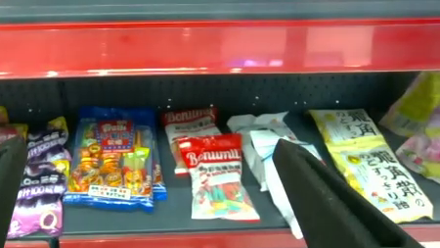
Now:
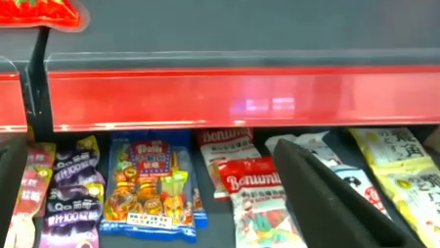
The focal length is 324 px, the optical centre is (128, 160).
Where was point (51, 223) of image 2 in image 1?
[19, 197]
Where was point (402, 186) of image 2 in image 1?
[352, 161]
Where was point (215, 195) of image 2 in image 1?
[176, 171]
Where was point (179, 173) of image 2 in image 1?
[141, 149]
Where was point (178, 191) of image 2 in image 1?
[139, 166]
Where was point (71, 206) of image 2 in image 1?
[39, 181]
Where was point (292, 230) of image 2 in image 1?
[246, 202]
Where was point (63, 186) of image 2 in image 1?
[32, 163]
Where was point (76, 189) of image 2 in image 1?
[44, 166]
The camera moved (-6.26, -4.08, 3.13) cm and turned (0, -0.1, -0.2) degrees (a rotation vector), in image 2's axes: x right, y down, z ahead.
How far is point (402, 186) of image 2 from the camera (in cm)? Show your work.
In image 1: (352, 161)
Lens distortion: small
Without the rotation = (352, 161) rotated by (0, 0.1, 0.2) degrees = (353, 162)
Disparity in x = 353 - 402 = -49 px
Pixels from centre = 353 - 128 = 225 px
Depth = (focal length * move right - pixels from centre * move ahead) / disparity = (324 * (-6.26) - 225 * 3.13) / (-49) = (-2028.24 - 704.25) / (-49) = -2732.49 / (-49) = 55.8 cm
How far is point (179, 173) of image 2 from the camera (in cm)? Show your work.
In image 1: (141, 149)
Lens distortion: small
Without the rotation = (141, 149) rotated by (0, 0.1, 0.2) degrees = (142, 149)
Disparity in x = 142 - 179 = -37 px
Pixels from centre = 142 - 128 = 14 px
Depth = (focal length * move right - pixels from centre * move ahead) / disparity = (324 * (-6.26) - 14 * 3.13) / (-37) = (-2028.24 - 43.82) / (-37) = -2072.06 / (-37) = 56.0 cm
